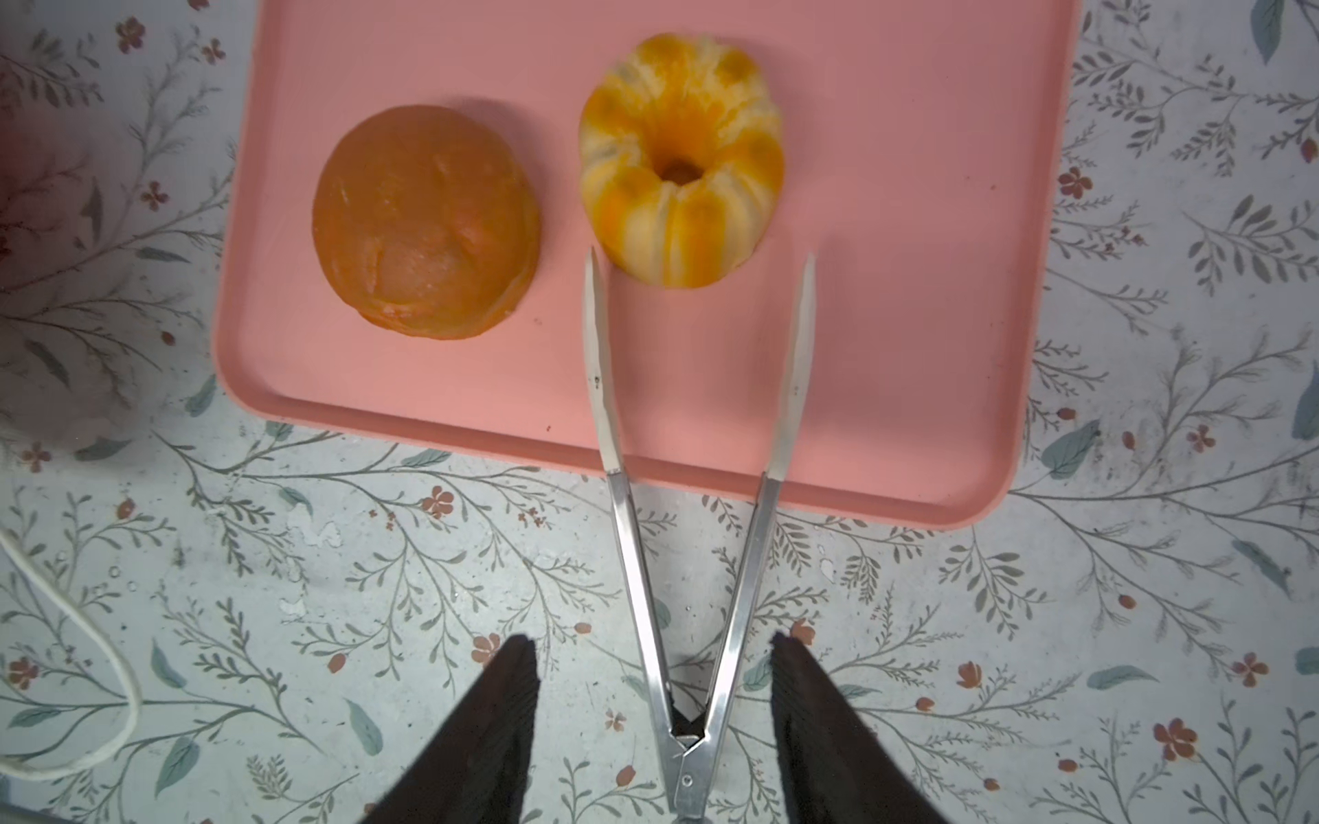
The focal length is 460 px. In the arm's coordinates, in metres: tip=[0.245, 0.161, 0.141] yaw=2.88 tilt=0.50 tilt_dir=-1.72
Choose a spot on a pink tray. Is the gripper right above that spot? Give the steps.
Pink tray: at (918, 93)
Going straight down, the gripper lands at: (667, 520)
Offset right in the picture ≈ 0.121 m
Offset up in the picture ≈ 0.192 m
Picture right, in the arm's axes = (cos(yaw), sin(yaw)) = (cos(2.88), sin(2.88)) = (-0.966, 0.259)
Picture up, in the arm's axes = (-sin(yaw), cos(yaw)) = (-0.259, -0.966)
Move = offset right × picture right + offset up × picture up = 0.121 × (-0.966, 0.259) + 0.192 × (-0.259, -0.966) = (-0.167, -0.154) m
New position = tip + move = (0.245, 0.161) + (-0.167, -0.154) = (0.078, 0.007) m
Distance to move = √((-0.167)² + (-0.154)²) = 0.227 m
Lined up (within 0.02 m)? 0.227 ≥ 0.02, so no
